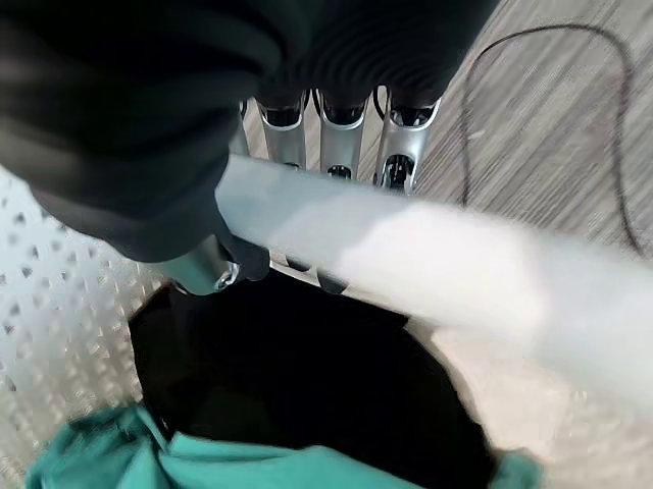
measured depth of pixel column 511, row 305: 0.079 m
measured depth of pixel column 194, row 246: 0.092 m
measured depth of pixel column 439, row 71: 0.072 m
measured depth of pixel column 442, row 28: 0.060 m
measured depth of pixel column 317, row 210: 0.094 m
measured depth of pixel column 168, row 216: 0.077 m
